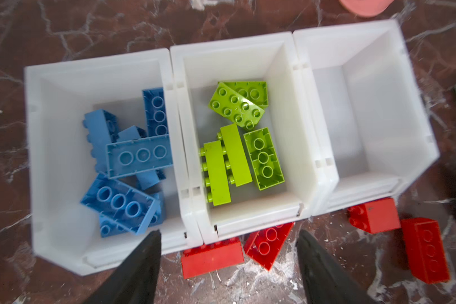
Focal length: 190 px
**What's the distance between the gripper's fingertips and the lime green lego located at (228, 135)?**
Around 5.1 inches

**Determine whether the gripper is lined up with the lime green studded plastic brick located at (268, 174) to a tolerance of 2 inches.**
No

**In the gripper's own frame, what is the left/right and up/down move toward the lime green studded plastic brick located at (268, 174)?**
1.9 inches to the right / 2.1 inches down

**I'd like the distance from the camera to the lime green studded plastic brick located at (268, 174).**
Around 8.9 inches

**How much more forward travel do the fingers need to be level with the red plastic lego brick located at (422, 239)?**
Around 3.5 inches

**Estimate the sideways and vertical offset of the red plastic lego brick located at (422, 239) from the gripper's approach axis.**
9.4 inches to the right / 4.9 inches down

